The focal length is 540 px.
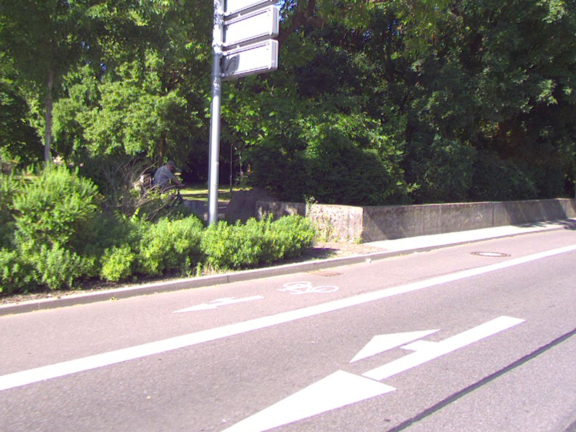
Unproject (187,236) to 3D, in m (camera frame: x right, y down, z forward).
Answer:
(-1.56, 0.31, 8.24)

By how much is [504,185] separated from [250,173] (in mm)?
11808

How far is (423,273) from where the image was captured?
9.37m

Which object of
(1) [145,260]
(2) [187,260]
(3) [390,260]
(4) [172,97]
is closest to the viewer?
(1) [145,260]

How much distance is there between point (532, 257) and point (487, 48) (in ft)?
36.8

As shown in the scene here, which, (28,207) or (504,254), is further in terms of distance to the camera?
(504,254)

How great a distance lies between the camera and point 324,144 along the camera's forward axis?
14.0 meters

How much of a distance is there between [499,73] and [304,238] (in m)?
12.8

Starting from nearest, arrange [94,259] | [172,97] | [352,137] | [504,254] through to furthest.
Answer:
[94,259], [504,254], [352,137], [172,97]

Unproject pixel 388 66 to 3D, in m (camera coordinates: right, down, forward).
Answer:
(4.49, -6.58, 25.30)

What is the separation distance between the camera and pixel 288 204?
12.9 m

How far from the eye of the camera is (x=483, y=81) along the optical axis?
1901 centimetres

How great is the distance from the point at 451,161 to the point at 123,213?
13.5 meters

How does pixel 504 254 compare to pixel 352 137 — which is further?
pixel 352 137

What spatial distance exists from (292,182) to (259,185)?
3.09ft

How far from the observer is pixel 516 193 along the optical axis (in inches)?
886

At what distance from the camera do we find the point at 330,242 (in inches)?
465

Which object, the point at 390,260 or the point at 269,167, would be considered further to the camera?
the point at 269,167

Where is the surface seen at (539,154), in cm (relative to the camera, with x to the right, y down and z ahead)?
(1080, -264, 2556)

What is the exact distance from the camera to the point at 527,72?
19.0 metres

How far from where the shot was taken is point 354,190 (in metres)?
14.1

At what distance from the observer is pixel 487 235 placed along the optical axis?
15294mm

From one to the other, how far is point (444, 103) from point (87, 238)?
14597 millimetres
